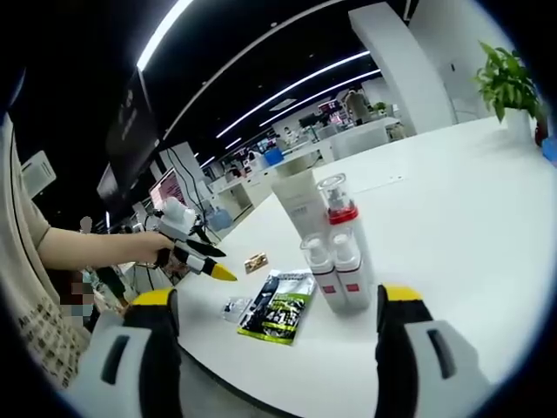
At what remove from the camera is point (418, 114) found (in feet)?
5.449

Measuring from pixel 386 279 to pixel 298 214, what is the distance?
166mm

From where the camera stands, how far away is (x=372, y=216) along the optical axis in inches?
14.96

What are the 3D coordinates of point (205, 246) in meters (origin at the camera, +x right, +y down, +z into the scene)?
(-0.164, 0.090, 0.393)

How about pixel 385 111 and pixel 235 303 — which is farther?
pixel 385 111

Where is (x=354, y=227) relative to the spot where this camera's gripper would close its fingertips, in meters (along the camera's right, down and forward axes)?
(0.080, -0.032, 0.072)

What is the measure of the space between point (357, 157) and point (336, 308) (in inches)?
36.28

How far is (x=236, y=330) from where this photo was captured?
0.862 ft

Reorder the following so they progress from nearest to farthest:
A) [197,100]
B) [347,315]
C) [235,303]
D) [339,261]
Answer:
1. [339,261]
2. [347,315]
3. [235,303]
4. [197,100]

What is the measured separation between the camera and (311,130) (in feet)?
14.942

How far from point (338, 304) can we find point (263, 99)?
201.64 inches

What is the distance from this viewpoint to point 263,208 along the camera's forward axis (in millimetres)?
901

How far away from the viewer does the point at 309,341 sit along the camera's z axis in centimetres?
19.1

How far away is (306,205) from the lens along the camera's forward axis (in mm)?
229

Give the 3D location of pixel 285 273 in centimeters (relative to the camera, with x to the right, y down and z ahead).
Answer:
(1.6, 13.4, 36.0)

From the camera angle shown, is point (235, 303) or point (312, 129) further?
point (312, 129)

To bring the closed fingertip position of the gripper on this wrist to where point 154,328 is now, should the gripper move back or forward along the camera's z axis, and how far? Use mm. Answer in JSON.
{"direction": "back", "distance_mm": 72}

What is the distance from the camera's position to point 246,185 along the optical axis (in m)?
3.178

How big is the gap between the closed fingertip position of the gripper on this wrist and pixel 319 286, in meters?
0.099

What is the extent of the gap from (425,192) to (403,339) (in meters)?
0.429

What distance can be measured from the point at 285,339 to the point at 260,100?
5.173 meters

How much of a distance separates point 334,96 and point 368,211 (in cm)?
539.6

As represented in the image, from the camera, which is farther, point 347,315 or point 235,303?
point 235,303

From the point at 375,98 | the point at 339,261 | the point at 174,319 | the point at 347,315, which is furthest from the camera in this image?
the point at 375,98

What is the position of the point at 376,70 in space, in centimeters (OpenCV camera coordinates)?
(280.4, -386.6, 348.2)

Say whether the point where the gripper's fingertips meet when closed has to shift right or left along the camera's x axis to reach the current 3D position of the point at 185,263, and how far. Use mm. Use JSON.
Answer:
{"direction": "left", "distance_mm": 182}

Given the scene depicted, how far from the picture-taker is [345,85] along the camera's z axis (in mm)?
4178
